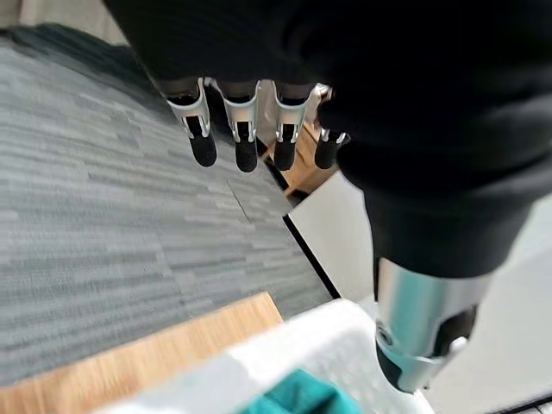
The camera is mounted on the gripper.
depth reading for the spot at (344, 273)	53 inches
farther of the spot at (209, 141) and the spot at (245, 284)	The spot at (245, 284)
the spot at (418, 366) range from camera	4 inches
range to the spot at (219, 197)	47 inches
measured distance the spot at (418, 366) to the spot at (219, 197)	46 inches
